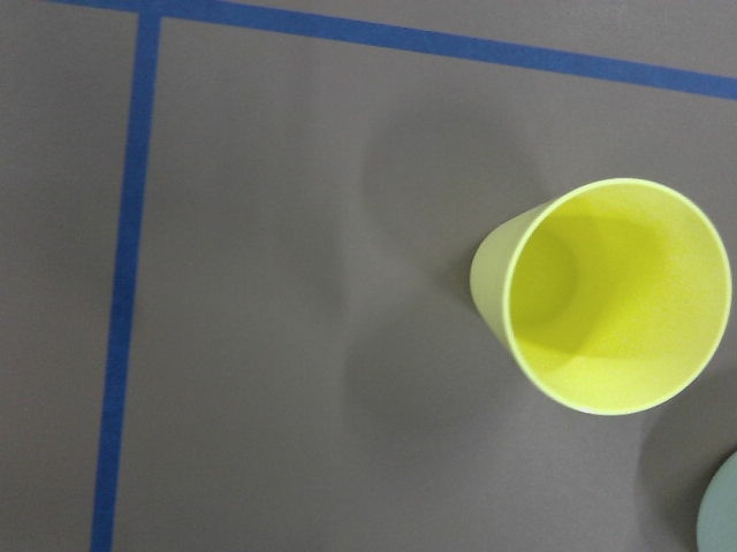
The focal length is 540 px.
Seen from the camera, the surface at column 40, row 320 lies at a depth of 236 millimeters.
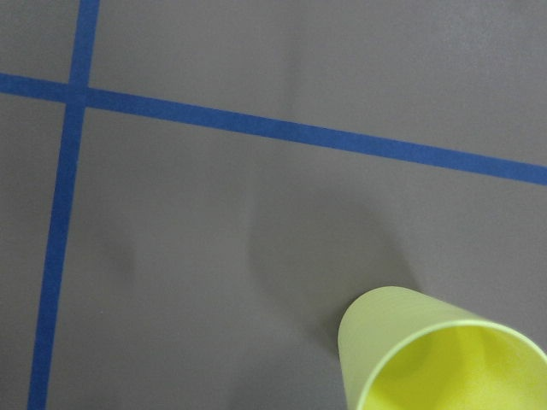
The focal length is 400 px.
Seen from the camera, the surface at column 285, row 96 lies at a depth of 205 millimeters.
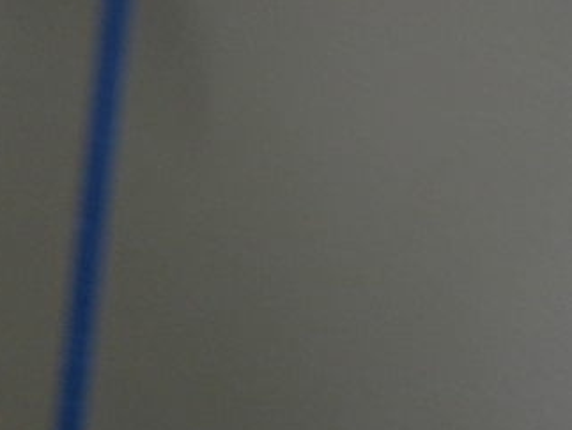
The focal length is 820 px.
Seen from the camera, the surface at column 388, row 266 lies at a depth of 294 millimeters.
